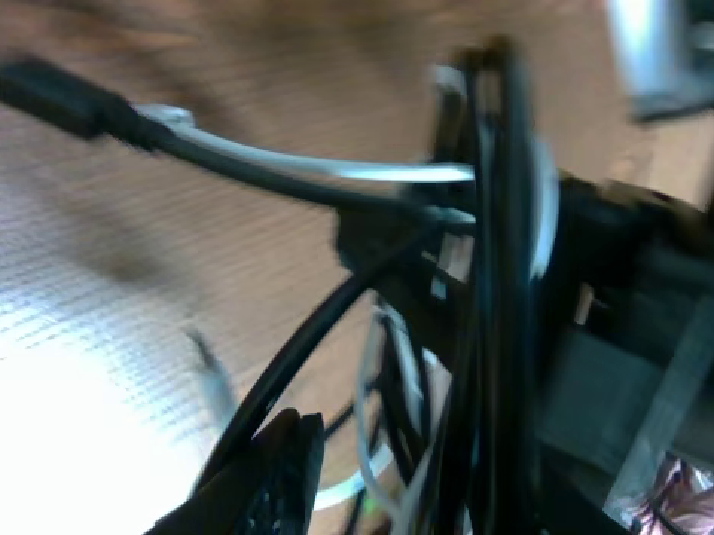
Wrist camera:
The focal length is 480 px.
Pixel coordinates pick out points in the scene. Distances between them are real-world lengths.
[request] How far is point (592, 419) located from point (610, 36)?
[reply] 46.8 centimetres
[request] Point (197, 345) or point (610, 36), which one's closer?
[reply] Point (197, 345)
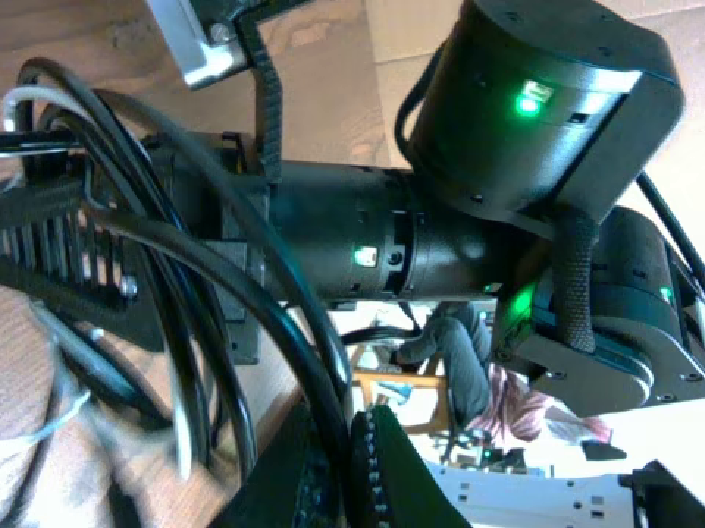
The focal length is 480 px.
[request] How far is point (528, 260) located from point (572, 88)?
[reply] 6.6 centimetres
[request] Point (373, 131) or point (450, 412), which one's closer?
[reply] Point (373, 131)
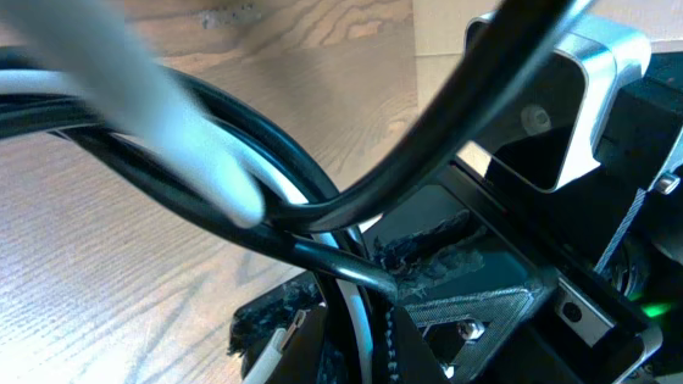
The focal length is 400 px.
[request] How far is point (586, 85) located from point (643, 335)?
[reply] 7.2 centimetres
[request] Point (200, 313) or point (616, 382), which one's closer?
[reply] Point (616, 382)
